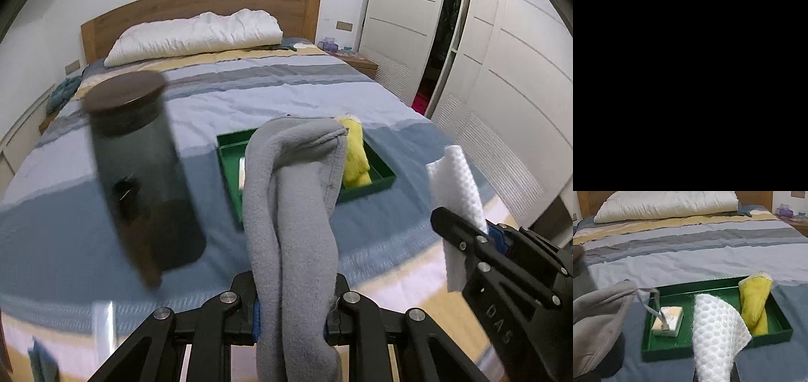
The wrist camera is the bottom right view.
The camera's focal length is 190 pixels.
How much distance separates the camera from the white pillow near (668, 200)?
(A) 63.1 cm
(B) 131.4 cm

B

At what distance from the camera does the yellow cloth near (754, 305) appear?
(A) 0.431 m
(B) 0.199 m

A

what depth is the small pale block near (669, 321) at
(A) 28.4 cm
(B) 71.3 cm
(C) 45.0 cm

C

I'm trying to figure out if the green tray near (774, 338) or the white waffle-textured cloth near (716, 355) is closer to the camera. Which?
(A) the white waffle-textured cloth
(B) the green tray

A

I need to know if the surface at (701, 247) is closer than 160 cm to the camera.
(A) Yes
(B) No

A

